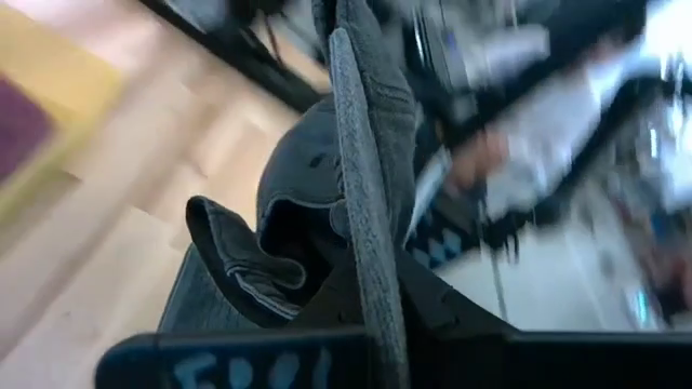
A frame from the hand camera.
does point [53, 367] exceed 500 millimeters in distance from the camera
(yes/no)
no
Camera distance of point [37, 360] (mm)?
227 millimeters
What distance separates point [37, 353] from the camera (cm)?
22.9 centimeters
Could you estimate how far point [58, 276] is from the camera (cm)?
25.7 centimeters
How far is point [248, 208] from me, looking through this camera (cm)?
39.7 centimeters
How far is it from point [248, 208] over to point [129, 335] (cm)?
17.1 centimeters
